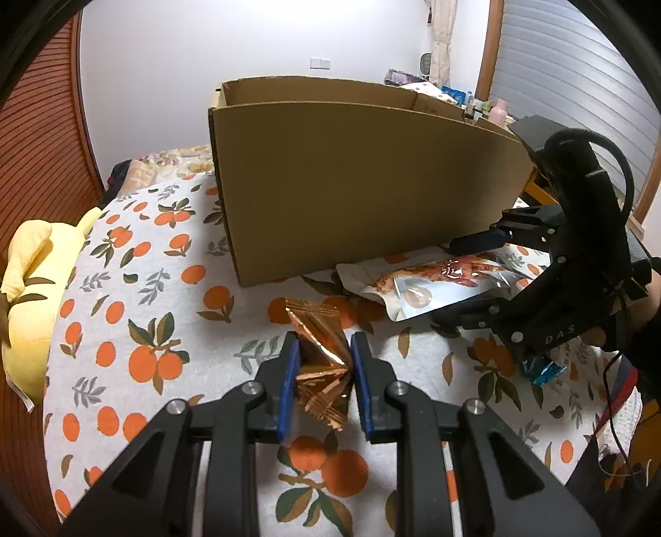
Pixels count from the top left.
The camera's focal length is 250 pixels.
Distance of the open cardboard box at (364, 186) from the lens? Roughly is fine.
147 millimeters.

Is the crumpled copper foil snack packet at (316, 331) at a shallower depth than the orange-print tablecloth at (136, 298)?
Yes.

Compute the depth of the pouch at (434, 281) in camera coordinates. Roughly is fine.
159 millimeters.

